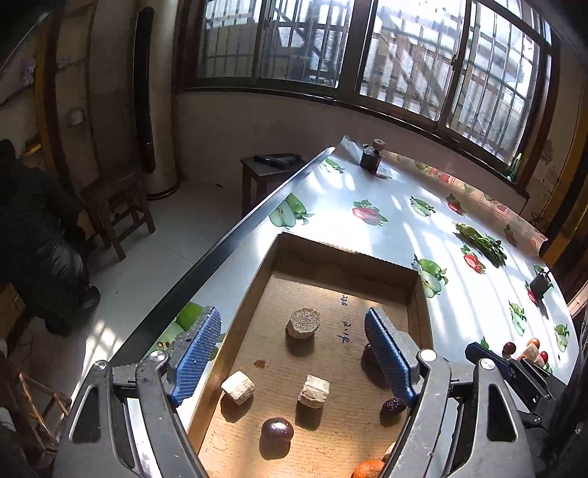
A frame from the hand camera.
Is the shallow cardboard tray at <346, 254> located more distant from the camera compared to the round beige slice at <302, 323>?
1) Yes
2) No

1

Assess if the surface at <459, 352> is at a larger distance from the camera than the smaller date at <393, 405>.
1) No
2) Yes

2

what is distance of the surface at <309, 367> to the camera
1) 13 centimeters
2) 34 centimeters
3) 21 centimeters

3

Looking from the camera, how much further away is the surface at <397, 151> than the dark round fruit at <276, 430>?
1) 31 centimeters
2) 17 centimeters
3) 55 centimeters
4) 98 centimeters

4

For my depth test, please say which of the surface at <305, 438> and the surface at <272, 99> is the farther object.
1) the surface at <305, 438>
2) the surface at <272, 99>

2

